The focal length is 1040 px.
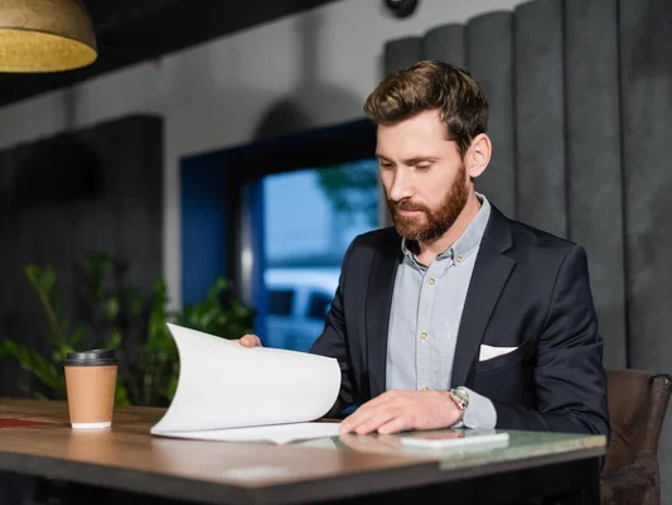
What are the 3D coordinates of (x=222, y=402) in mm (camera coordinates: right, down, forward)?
(-164, 217, 1507)

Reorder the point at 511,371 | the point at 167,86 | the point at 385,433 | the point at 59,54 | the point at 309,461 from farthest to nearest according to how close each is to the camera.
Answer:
the point at 167,86
the point at 59,54
the point at 511,371
the point at 385,433
the point at 309,461

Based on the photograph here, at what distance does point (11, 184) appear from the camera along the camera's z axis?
5984 millimetres

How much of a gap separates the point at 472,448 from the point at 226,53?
385 centimetres

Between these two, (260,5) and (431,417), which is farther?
(260,5)

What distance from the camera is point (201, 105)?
502 cm

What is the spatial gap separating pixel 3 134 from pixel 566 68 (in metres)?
4.19

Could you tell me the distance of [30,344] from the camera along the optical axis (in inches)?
229

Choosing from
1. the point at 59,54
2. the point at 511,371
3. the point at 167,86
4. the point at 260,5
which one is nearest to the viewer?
the point at 511,371

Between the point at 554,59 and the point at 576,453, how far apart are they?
2.09 meters

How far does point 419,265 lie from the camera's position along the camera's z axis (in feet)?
6.97

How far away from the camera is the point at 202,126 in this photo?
5001mm

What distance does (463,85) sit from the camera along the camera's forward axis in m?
2.00

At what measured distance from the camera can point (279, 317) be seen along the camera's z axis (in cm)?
504

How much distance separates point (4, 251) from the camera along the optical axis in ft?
19.9

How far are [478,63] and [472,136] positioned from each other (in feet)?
4.96

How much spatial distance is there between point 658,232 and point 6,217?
13.8 feet

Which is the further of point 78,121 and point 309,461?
point 78,121

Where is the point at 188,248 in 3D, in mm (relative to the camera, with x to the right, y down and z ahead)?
(-720, -22, 5076)

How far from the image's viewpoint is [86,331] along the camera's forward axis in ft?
17.9

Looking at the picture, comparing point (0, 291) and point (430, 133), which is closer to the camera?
point (430, 133)

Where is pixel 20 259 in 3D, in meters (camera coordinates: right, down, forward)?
(-1.79, 0.04, 5.92)

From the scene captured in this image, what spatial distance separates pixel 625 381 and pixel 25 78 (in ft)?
14.1
